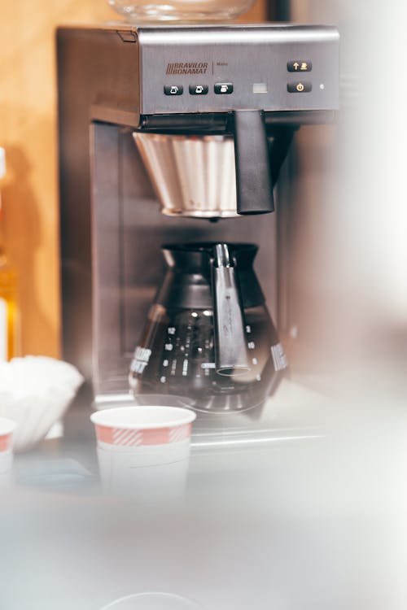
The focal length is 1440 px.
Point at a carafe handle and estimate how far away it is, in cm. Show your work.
Position in the image: (228, 315)
Edges: (220, 243), (233, 373)
Apparent size = sqrt((233 - 220)^2 + (373 - 243)^2) = 131 px
Actual size ≈ 12.0 cm
Depth = focal length * actual size / apparent size = 1440 * 12.0 / 131 = 131.9 cm
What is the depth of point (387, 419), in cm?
142.8
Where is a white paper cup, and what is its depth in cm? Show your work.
Position in the image: (144, 450)
Edges: (91, 416), (185, 477)
Apparent size = sqrt((185 - 91)^2 + (477 - 416)^2) = 112 px
Actual size ≈ 9.9 cm
Depth = focal length * actual size / apparent size = 1440 * 9.9 / 112 = 127.3 cm
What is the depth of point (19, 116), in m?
1.80
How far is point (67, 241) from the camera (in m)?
1.72
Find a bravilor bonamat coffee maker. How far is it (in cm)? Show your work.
Position in the image: (194, 177)
Edges: (155, 392), (201, 28)
Apparent size = sqrt((201 - 155)^2 + (392 - 28)^2) = 367 px
Actual size ≈ 36.5 cm
Depth = focal length * actual size / apparent size = 1440 * 36.5 / 367 = 143.2 cm
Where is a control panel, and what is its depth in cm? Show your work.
Position in the image: (238, 69)
Edges: (139, 69), (338, 67)
Apparent size = sqrt((338 - 139)^2 + (69 - 67)^2) = 199 px
Actual size ≈ 18.2 cm
Depth = focal length * actual size / apparent size = 1440 * 18.2 / 199 = 131.7 cm
